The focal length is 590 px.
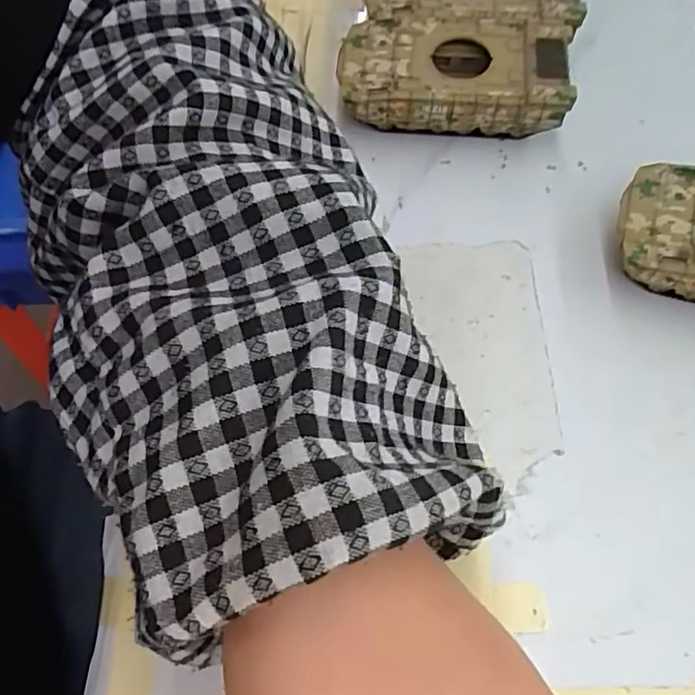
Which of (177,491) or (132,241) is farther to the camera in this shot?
(132,241)

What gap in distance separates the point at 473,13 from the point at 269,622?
26.5cm

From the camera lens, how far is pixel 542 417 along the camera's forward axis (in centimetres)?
21.8

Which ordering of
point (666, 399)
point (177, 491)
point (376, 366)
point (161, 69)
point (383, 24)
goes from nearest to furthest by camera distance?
point (177, 491) < point (376, 366) < point (161, 69) < point (666, 399) < point (383, 24)

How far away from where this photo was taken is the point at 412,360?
150 mm

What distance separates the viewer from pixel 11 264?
1.591 ft

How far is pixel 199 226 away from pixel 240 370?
0.159 ft

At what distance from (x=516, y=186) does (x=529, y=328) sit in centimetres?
6.9

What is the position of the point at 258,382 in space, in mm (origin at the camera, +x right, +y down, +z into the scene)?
(-19, 8, 127)

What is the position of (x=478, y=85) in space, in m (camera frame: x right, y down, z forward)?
(0.054, -0.108, 0.250)

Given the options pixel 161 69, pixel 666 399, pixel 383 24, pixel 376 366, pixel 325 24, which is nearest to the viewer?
pixel 376 366

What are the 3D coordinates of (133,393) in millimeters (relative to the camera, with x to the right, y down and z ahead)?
(-51, 11, 138)

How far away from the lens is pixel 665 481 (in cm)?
20.8

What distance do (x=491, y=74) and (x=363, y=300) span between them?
0.164 meters

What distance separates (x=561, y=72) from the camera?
252 mm

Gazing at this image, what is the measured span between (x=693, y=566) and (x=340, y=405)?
147 mm

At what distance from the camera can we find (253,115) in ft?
0.615

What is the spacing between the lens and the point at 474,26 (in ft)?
0.876

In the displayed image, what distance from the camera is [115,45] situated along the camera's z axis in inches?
7.60

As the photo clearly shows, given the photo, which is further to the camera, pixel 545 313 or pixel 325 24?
pixel 325 24

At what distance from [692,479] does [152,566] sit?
0.601ft

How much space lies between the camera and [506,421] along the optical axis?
21.7cm
